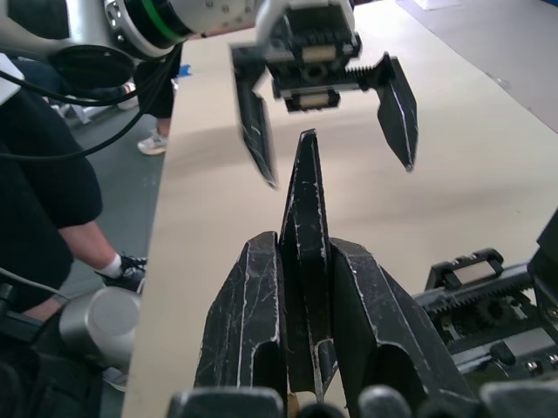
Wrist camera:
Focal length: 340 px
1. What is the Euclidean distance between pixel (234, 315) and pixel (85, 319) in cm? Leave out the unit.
38.8
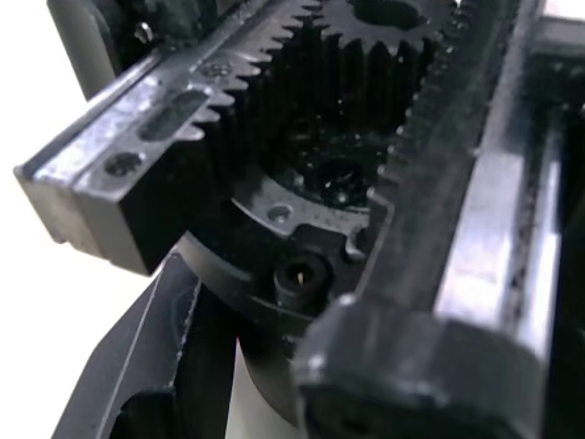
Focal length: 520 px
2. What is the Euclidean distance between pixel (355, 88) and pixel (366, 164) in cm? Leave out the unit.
1.0
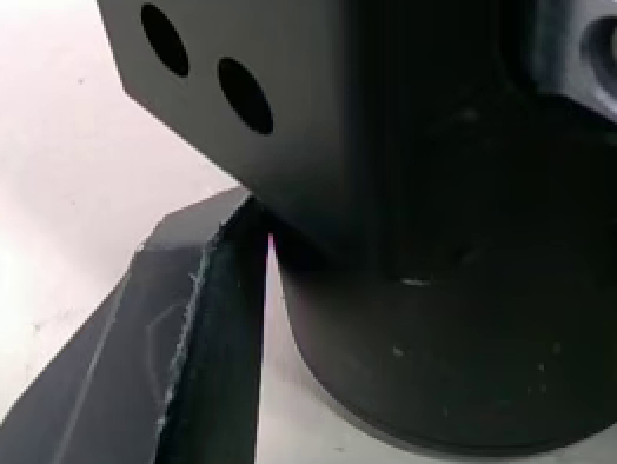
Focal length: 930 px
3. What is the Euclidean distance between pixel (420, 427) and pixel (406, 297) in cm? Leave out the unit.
2.0
